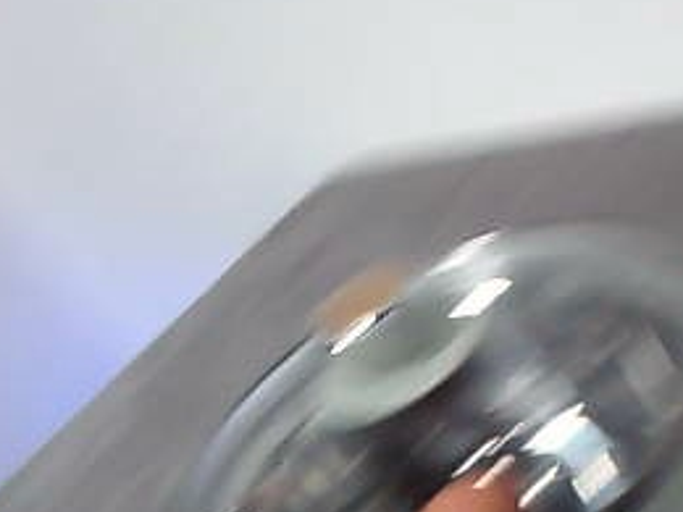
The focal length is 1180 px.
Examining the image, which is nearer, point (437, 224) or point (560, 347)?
point (560, 347)

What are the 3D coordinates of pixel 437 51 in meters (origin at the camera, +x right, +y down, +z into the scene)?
(0.082, -0.171, 1.023)

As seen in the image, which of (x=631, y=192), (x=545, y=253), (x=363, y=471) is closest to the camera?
(x=545, y=253)

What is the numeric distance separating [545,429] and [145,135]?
2.847 ft

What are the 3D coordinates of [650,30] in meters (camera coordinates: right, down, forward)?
(0.228, -0.169, 0.881)

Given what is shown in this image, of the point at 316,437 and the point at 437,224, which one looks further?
the point at 437,224

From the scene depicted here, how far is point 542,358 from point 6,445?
115.9cm

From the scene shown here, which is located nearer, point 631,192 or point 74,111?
point 631,192

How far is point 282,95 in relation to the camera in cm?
116.7

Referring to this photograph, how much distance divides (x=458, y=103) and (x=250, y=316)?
258 millimetres

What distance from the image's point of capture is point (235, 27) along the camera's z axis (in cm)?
114.2

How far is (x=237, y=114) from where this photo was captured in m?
1.22

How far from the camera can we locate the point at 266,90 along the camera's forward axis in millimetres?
1173

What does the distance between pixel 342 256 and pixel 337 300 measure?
0.55 meters

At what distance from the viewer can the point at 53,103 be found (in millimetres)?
1381

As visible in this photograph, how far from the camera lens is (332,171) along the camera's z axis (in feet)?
3.92

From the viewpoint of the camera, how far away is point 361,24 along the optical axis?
1055mm

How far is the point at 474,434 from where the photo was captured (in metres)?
0.54

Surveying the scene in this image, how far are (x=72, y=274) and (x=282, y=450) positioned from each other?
111.4cm

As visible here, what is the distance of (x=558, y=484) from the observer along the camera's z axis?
53.3 cm

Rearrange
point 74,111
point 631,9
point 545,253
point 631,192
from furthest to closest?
point 74,111
point 631,9
point 631,192
point 545,253

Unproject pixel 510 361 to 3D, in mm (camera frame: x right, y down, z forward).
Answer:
(75, 46, 527)

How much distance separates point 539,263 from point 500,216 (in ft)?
1.32
